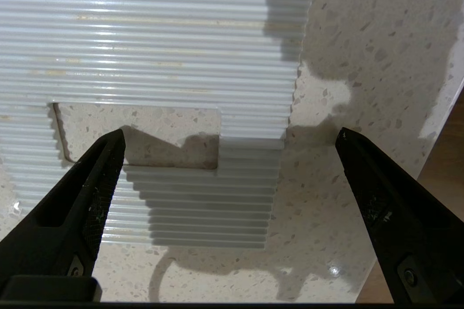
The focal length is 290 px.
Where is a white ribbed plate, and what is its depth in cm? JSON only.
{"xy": [180, 49], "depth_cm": 10.9}
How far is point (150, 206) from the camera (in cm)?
14.6
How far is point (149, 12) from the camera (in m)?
0.102
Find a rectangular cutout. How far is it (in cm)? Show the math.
Pixel: (170, 133)
Edges: (60, 132), (218, 139)
Apparent size = √((218 - 60)² + (139 - 132)²) = 158 px
Actual size ≈ 7.0 cm
Depth = focal length · actual size / apparent size = 290 · 7.0 / 158 = 12.8 cm
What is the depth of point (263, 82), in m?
0.114
